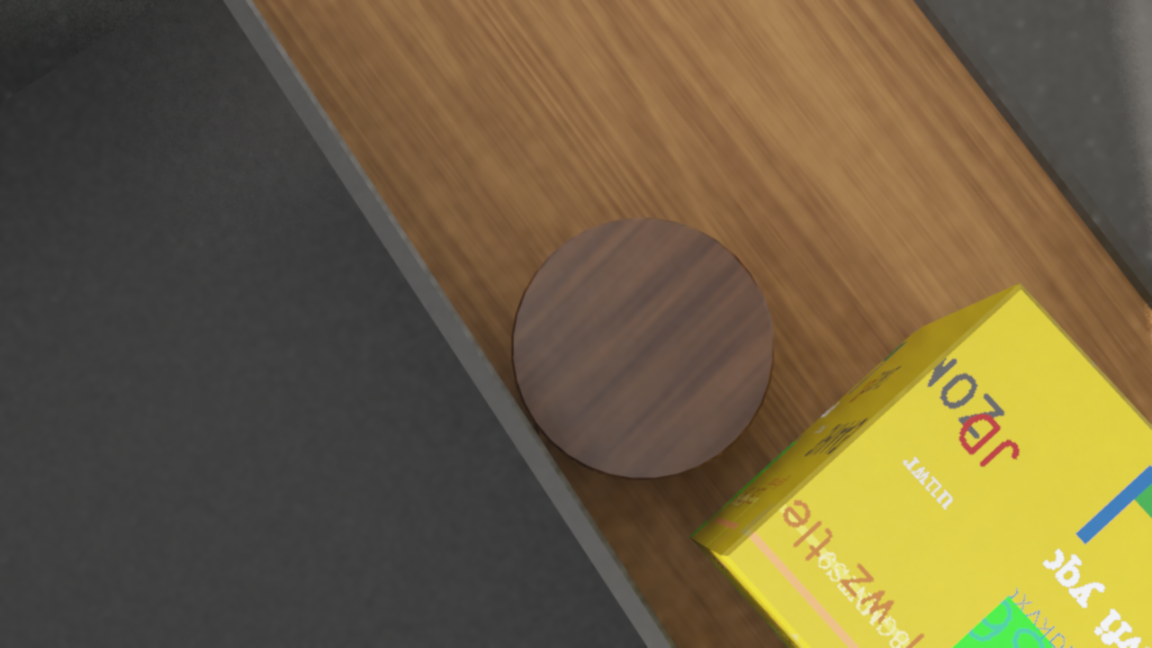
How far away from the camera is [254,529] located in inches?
14.81

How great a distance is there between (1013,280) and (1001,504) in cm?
10.6

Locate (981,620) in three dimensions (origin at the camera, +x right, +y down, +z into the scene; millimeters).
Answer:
(63, 46, 285)

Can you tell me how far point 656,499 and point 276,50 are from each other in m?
0.128

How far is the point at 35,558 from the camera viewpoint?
1.233 ft

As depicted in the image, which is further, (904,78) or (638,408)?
(904,78)

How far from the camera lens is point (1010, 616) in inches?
11.22

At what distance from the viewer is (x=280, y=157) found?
38.2cm

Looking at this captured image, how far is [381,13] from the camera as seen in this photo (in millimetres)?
388

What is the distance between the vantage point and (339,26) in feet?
1.272

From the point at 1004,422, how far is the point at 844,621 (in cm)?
4.0

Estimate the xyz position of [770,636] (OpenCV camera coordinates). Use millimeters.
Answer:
(40, 64, 377)

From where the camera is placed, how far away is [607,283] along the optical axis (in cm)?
35.1

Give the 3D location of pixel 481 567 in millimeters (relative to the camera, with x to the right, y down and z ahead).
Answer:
(-19, 49, 375)

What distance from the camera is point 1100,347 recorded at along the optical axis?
1.250 feet

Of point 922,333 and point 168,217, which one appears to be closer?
point 922,333

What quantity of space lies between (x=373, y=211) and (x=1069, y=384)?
0.376 ft

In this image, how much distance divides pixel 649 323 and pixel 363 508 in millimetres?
73

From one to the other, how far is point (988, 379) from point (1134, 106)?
4.44 inches

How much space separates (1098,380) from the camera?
0.945ft
